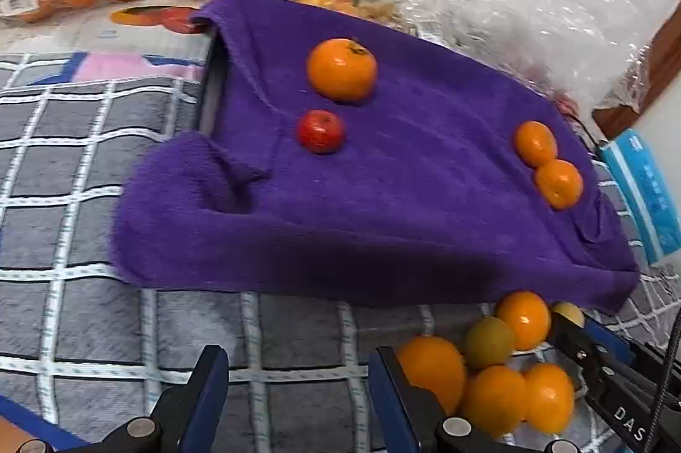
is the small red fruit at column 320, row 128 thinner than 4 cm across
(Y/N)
Y

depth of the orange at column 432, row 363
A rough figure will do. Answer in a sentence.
The orange at column 432, row 363 sits about 14 cm away.

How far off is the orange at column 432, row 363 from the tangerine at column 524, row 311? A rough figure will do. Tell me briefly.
Just about 7 cm.

